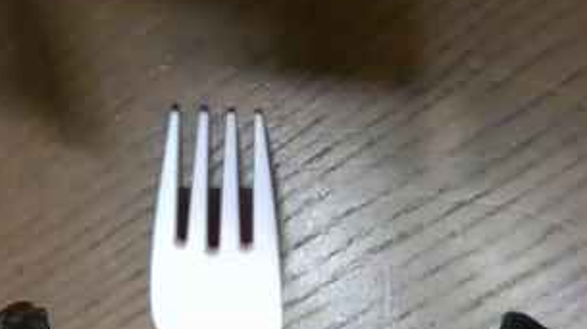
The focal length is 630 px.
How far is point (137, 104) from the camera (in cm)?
11.7
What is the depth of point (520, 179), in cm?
11.7
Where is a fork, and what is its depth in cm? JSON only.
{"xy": [216, 285], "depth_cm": 11.9}
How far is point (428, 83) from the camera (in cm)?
11.1
